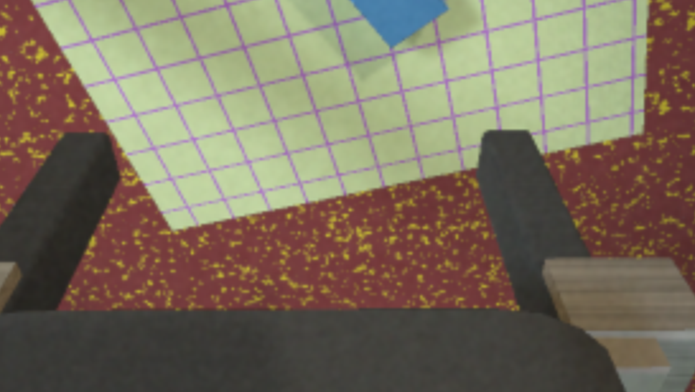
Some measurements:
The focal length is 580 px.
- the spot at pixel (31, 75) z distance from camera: 27.1 cm.
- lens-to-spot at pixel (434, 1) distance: 23.1 cm.
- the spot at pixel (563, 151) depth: 31.4 cm.
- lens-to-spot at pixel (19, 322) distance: 7.7 cm.
